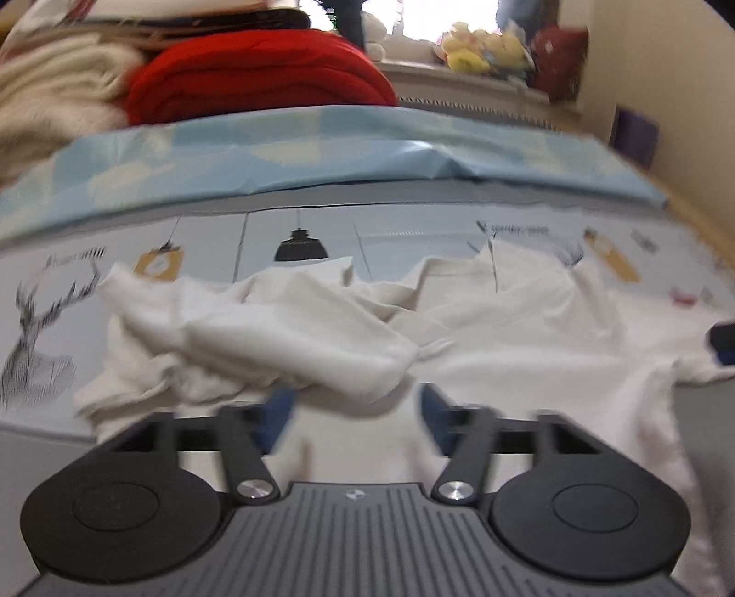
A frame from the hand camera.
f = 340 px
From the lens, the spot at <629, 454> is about 18 cm away.
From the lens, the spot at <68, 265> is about 31 cm away.
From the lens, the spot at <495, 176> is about 52 cm away.
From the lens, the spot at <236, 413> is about 9 cm away.
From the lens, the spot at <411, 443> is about 20 cm away.
